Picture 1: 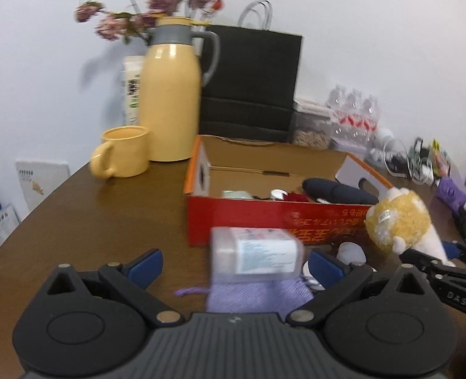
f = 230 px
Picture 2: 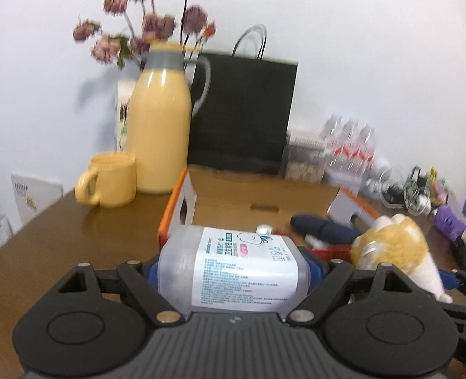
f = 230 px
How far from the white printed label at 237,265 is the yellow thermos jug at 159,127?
0.377 m
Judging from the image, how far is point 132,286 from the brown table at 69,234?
0.299 m
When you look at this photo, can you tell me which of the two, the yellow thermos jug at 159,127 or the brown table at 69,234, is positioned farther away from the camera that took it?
The yellow thermos jug
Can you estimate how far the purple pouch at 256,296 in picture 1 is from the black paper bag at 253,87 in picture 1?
0.493 m
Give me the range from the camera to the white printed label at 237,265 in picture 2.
0.097 m
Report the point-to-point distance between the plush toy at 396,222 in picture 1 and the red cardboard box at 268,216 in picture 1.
0.133 m
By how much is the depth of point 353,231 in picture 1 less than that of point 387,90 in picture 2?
0.311 m
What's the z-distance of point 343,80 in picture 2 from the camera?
0.585 m
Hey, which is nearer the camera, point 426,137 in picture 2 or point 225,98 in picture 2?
Point 225,98 in picture 2
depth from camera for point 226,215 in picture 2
0.410 m
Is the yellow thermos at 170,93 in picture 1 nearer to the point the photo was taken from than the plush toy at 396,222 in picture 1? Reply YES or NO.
NO
